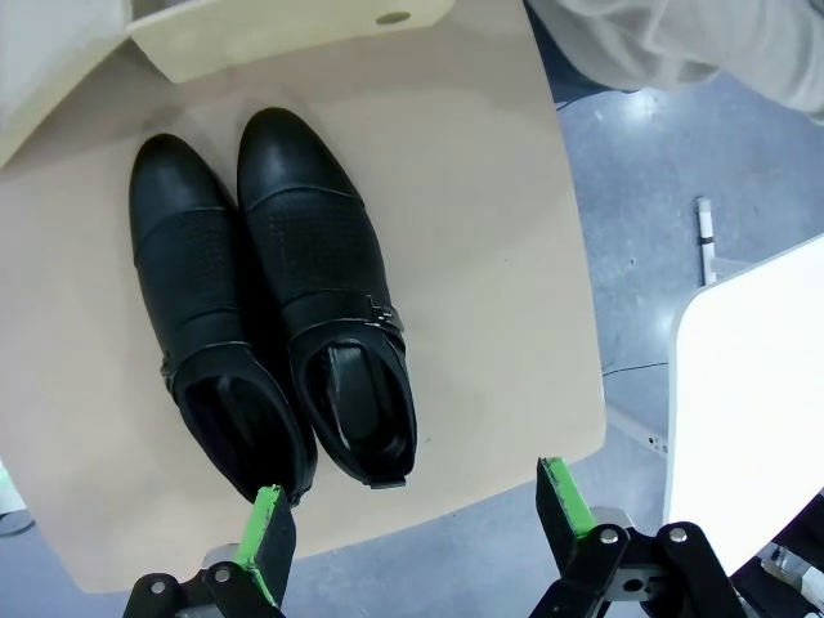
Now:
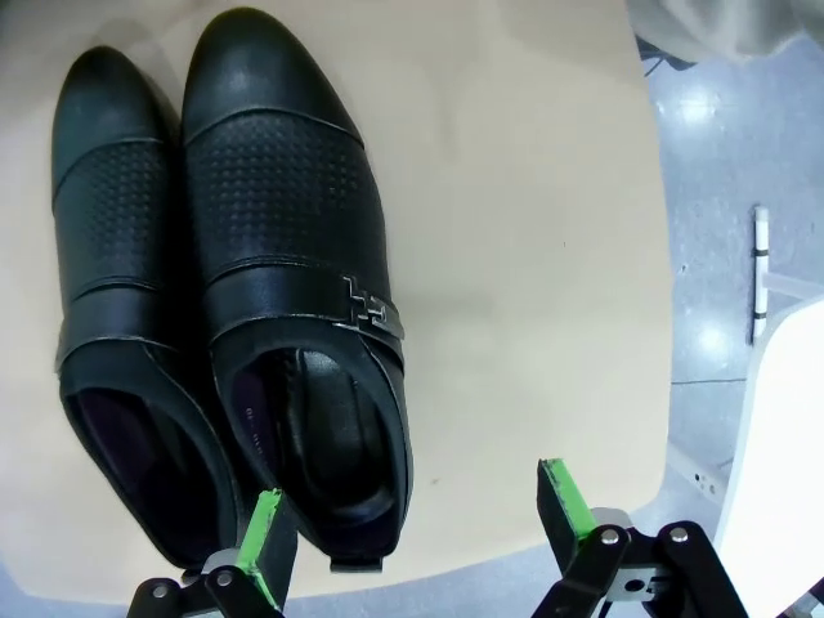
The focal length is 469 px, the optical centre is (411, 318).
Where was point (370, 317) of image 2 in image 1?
[385, 318]
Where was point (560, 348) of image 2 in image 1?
[510, 333]
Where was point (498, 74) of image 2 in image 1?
[452, 142]
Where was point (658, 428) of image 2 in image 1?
[594, 389]
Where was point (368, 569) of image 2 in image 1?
[397, 483]
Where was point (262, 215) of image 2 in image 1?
[310, 259]
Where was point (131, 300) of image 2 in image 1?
[228, 319]
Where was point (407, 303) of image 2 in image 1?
[399, 310]
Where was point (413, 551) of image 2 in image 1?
[417, 499]
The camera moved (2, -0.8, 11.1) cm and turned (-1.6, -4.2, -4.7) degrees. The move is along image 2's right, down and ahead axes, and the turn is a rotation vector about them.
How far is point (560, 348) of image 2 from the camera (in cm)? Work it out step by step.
In image 1: (510, 333)
Lens distortion: small
Corrected for the turn = (510, 333) rotated by (1.6, 4.2, 4.7) degrees = (545, 330)
Shift in y = 330 − 348 = -18 px
Pixels from centre = 330 − 318 = 12 px
Depth = (focal length × move down − pixels from centre × move ahead) / shift = (469 × (-0.8) − 12 × 11.1) / (-18) = (-375.2 − 133.2) / (-18) = -508.4 / (-18) = 28.2 cm
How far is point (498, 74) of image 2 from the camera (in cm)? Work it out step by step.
In image 1: (452, 142)
Lens distortion: too large to triangulate
Depth ≈ 23.5 cm
